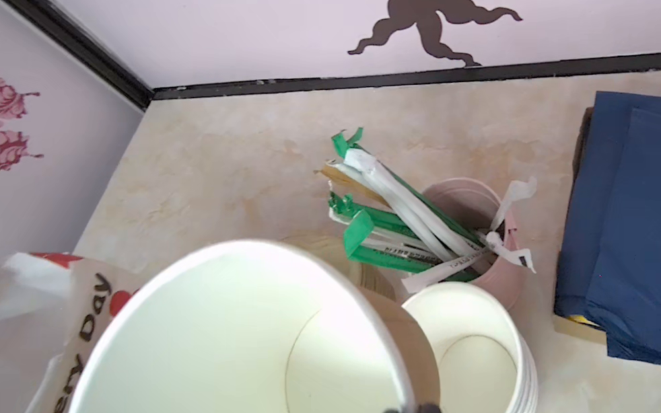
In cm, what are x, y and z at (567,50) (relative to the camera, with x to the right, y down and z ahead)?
(31.2, -19.2, 53.9)

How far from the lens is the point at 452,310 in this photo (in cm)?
28.0

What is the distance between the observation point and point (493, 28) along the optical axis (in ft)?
1.81

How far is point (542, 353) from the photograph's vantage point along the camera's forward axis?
0.40m

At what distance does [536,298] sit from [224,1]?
0.56 m

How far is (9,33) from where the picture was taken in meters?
0.77

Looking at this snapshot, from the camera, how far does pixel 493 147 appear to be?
0.52 m

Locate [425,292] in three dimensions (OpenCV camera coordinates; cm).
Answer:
(6.3, 5.1, 28.9)

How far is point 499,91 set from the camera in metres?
0.55

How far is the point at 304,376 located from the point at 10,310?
263mm

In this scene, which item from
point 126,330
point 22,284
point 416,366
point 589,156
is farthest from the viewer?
point 589,156

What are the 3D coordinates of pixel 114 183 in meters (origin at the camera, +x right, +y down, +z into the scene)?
(-0.344, -0.039, 0.826)

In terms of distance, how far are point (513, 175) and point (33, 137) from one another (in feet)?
2.42

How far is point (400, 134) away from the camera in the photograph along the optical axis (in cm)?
59.9

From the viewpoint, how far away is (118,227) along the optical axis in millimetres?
771

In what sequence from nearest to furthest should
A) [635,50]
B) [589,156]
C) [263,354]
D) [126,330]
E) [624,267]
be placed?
[126,330]
[263,354]
[624,267]
[589,156]
[635,50]

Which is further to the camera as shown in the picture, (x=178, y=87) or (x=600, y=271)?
(x=178, y=87)

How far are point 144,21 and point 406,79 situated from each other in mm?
421

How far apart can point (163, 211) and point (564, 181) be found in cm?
57.2

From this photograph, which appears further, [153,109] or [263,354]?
[153,109]

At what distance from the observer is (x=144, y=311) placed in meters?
0.13

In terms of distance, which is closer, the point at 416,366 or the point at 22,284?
the point at 416,366

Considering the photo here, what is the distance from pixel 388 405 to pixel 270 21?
613 mm
